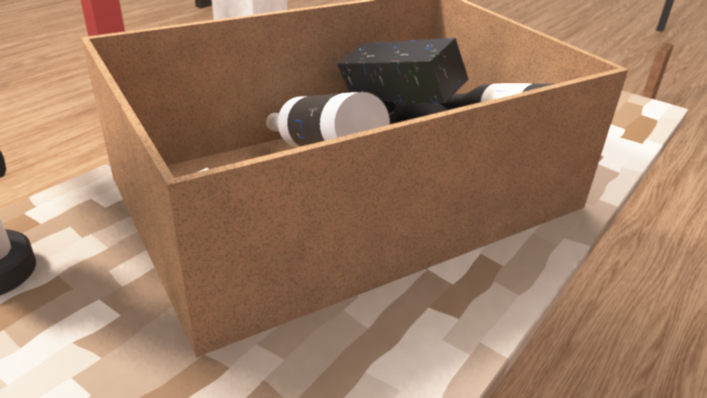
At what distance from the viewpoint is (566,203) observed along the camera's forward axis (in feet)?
2.817

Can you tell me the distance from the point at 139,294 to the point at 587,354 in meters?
1.178

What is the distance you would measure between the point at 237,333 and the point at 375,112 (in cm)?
30.5

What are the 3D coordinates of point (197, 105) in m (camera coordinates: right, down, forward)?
(-0.241, -0.144, 0.912)

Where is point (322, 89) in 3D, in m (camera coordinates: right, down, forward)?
(-0.054, -0.188, 1.016)

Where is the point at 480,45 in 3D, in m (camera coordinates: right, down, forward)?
(0.212, -0.255, 0.983)

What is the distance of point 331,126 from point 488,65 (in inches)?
15.66

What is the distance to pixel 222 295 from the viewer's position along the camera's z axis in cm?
60.4

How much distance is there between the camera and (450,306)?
709 millimetres

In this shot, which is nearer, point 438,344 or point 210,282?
point 210,282

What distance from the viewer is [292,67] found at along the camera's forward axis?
37.92 inches

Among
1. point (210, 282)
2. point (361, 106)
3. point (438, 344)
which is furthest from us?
point (361, 106)

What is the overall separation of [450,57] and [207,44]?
35.5 cm

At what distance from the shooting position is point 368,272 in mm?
706

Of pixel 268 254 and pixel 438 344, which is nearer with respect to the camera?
pixel 268 254

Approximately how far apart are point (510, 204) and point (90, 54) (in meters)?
0.575

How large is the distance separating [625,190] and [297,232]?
58.7 cm

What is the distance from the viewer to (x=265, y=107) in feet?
3.200

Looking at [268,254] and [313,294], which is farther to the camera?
[313,294]

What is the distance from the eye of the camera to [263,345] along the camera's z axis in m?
0.647

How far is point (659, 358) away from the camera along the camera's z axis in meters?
1.479

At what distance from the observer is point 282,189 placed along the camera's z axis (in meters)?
0.573

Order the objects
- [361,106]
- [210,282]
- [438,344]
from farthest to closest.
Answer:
[361,106] → [438,344] → [210,282]
